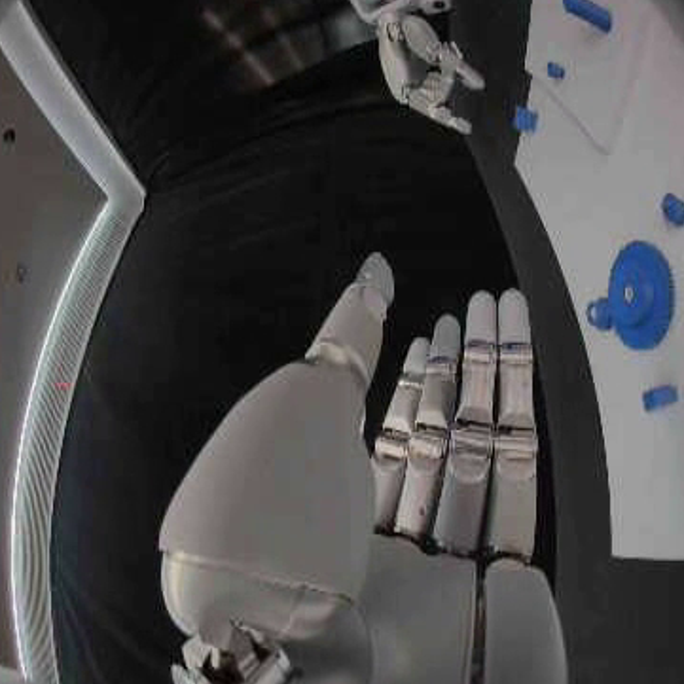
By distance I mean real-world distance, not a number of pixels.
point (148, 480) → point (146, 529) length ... 0.12 m
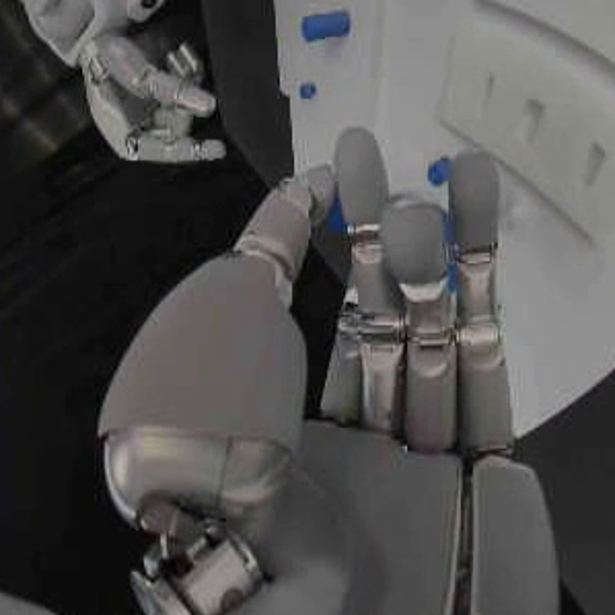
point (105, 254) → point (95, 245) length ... 0.08 m
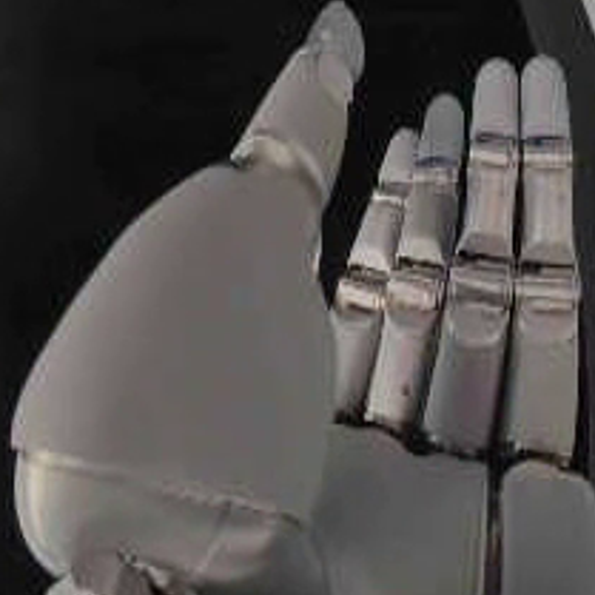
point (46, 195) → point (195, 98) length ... 0.35 m
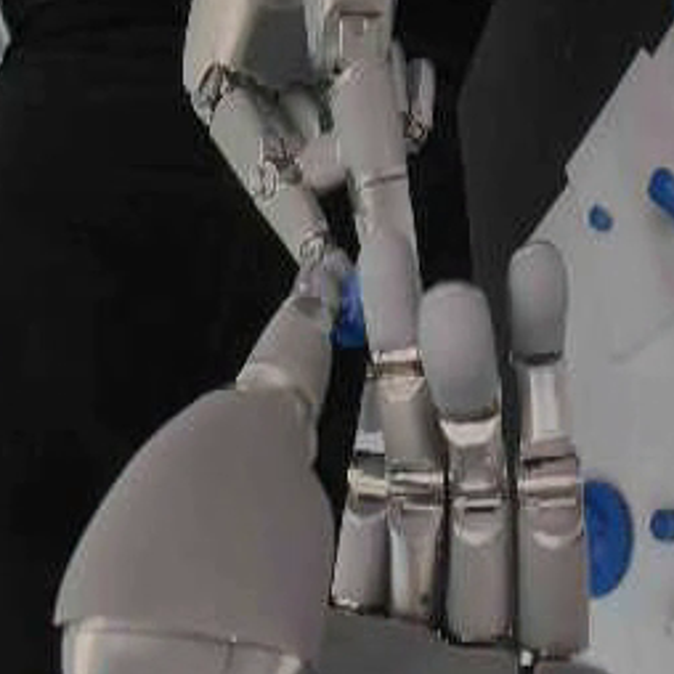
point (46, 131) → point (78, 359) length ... 0.70 m
